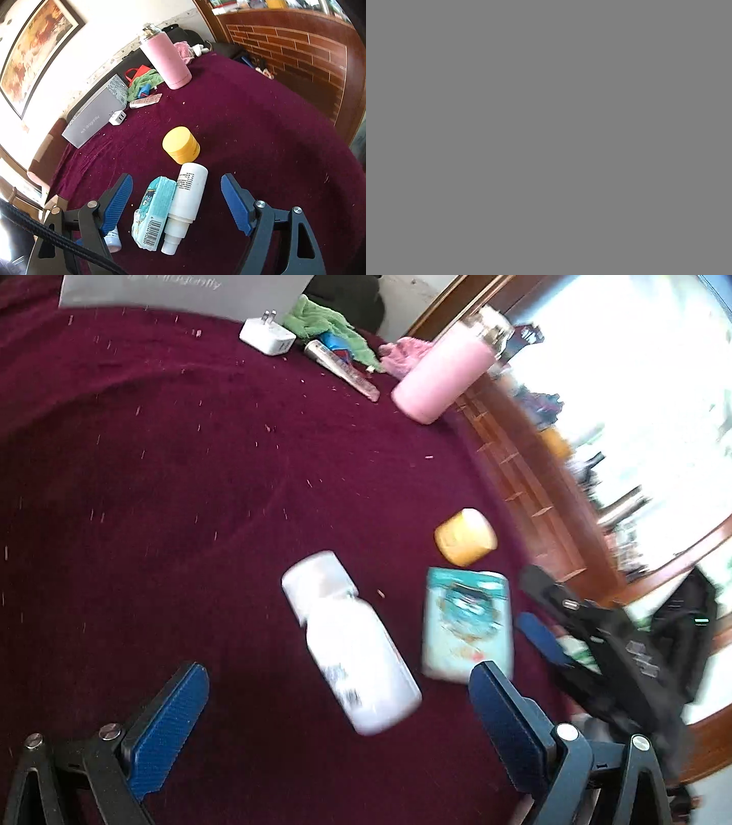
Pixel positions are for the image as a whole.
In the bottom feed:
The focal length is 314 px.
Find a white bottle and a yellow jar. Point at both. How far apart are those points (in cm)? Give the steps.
White bottle: pixel (350, 644), depth ≈ 13.2 cm
Yellow jar: pixel (465, 535), depth ≈ 23.1 cm
Offset in the image plane ≈ 11.3 cm
Depth offset = 23.1 - 13.2 = 9.9 cm
Distance = √(offset in the image plane² + depth offset²) = √(11.3² + 9.9²) = 15.0 cm
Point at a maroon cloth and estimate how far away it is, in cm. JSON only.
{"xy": [131, 511], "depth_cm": 13.2}
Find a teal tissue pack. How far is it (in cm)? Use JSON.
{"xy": [468, 624], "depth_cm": 17.5}
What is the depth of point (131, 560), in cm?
12.3
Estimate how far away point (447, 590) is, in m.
0.191
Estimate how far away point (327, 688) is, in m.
0.149
